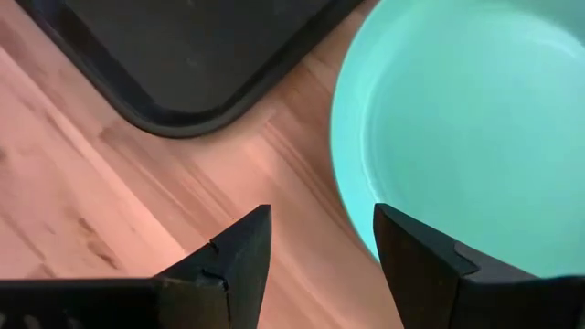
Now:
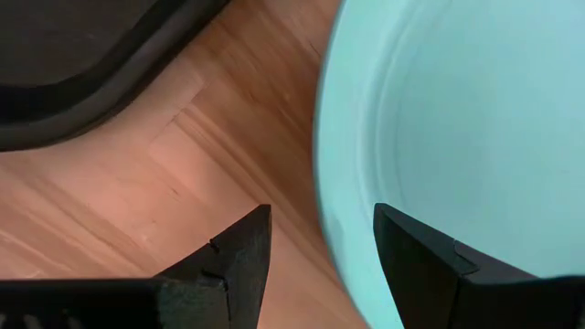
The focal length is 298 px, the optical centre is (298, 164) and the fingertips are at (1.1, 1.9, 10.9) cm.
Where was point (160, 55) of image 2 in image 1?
[261, 91]
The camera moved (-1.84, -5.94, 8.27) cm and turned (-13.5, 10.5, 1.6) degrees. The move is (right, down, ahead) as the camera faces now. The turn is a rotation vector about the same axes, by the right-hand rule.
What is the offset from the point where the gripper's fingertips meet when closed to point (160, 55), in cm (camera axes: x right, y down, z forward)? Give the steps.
Match in image 1: (261, 91)
Lens distortion: small
Corrected for the turn = (261, 91) rotated by (13.5, -10.5, -1.6) degrees = (193, 7)
Parallax in y = 7 - 55 = -48 px
Pixels from centre = 7 - 164 = -157 px
Depth = (focal length · move down - pixels from centre · move ahead) / parallax = (298 · (-5.94) - (-157) · 8.27) / (-48) = (-1770.12 - (-1298.39)) / (-48) = -471.73 / (-48) = 9.8 cm
Right of the camera = (x - centre x) · depth / focal length = (160 - 298) · 9.8 / 298 = -4.5 cm
Down from the camera = (y - centre y) · depth / focal length = (55 - 164) · 9.8 / 298 = -3.6 cm
Offset = (right, down, depth) - fingertips = (-4.5, -3.6, 9.8) - (1.1, 1.9, 10.9) = (-5.6, -5.5, -1.1) cm
If I closed now, would that point be between the fingertips? no
